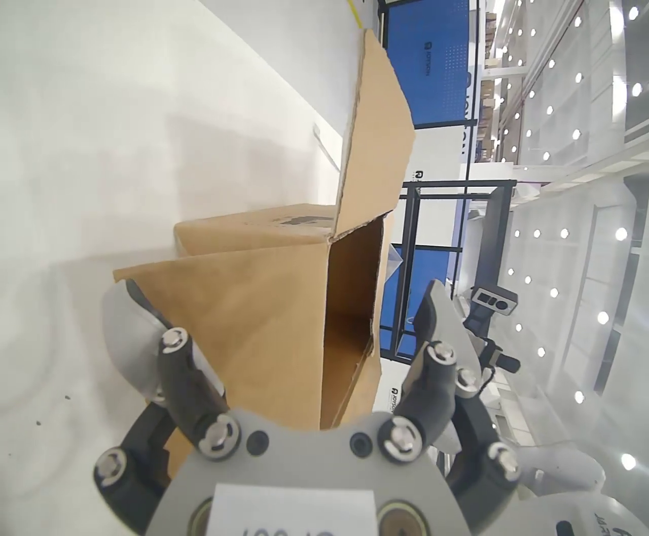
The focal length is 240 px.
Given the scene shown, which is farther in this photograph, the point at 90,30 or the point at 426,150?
the point at 426,150

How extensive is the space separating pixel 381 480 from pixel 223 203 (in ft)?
0.950

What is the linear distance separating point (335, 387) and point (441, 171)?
9.709 feet

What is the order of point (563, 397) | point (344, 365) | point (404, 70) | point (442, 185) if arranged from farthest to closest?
point (563, 397) → point (404, 70) → point (442, 185) → point (344, 365)

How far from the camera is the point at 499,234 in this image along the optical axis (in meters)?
0.864

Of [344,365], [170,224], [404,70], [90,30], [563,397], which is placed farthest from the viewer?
[563,397]

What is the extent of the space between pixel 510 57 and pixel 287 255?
8605 mm

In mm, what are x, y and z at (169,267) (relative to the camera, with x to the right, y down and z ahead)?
(-103, -3, 175)

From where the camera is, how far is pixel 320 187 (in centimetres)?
51.8

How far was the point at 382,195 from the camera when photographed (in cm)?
25.2

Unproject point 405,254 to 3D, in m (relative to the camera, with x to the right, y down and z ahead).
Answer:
(0.404, -0.078, 1.027)

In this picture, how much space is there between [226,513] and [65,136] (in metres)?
0.228

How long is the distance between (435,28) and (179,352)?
3828 millimetres

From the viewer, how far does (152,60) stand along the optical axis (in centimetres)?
18.9

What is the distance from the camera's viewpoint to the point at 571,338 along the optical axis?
469.2 cm

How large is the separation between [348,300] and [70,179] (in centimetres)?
44.4

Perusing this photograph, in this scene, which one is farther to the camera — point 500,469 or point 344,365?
point 344,365

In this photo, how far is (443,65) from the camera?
2.445m

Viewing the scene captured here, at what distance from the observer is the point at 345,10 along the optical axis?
194.2 centimetres

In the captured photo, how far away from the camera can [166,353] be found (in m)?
0.076

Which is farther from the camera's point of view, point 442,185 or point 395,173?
point 442,185

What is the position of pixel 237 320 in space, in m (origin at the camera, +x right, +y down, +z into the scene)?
(-0.055, 0.036, 0.183)

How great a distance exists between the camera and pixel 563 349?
190.20 inches
